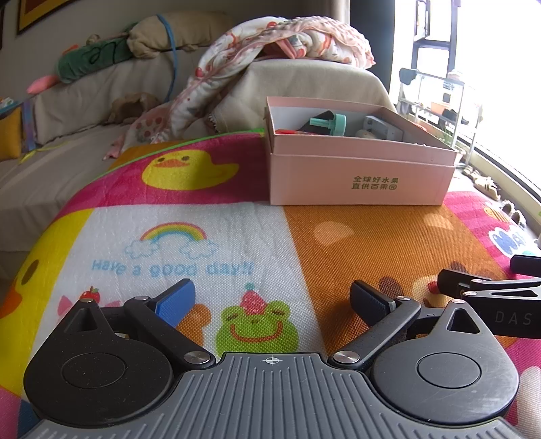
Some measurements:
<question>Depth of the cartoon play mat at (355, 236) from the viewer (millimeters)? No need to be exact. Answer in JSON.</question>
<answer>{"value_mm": 200}</answer>
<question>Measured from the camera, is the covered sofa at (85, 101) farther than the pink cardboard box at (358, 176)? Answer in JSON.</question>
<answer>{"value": true}</answer>
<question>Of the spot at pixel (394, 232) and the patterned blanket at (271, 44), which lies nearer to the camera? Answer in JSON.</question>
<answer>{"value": "spot at pixel (394, 232)"}</answer>
